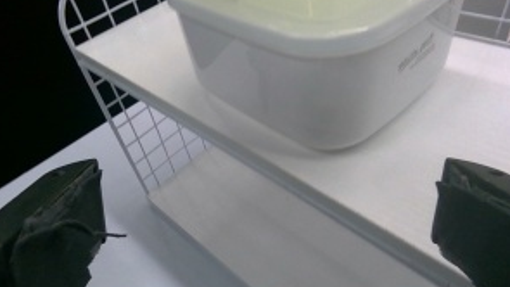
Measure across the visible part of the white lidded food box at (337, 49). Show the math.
Actual span ≈ 12.8 cm
Edges: (189, 49), (448, 49)
Span in pixels = 448 - 189 = 259 px
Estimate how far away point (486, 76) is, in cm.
19.7
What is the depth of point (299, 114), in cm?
16.5
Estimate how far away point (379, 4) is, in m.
0.140
